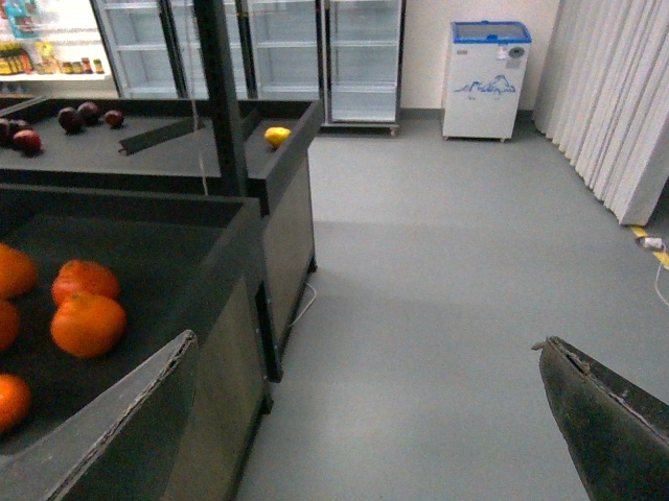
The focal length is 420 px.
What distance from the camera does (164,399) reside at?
8.2 cm

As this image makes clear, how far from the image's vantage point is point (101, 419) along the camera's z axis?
0.070 metres

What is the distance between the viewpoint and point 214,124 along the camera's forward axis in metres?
0.864

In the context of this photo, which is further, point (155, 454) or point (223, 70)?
point (223, 70)

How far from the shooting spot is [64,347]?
2.004ft

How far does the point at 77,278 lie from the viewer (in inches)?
27.12

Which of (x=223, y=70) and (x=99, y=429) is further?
(x=223, y=70)

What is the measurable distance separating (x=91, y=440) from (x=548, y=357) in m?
0.095

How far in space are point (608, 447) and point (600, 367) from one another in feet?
0.050

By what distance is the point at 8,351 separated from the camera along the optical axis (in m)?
0.648

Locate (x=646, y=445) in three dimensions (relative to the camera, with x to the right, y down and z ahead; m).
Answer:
(0.053, 0.032, 0.070)

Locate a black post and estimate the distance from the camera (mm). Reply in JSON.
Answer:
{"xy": [214, 95], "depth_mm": 831}

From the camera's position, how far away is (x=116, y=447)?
69 millimetres

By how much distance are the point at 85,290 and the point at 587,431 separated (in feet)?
2.466

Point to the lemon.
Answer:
(277, 136)

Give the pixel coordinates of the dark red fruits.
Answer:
(71, 116)

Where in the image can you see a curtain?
[618, 95]

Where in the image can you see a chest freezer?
[489,77]

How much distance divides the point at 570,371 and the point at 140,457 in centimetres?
8.8

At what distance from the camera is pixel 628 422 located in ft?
0.240

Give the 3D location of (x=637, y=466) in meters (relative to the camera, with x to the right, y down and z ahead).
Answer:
(0.053, 0.037, 0.072)
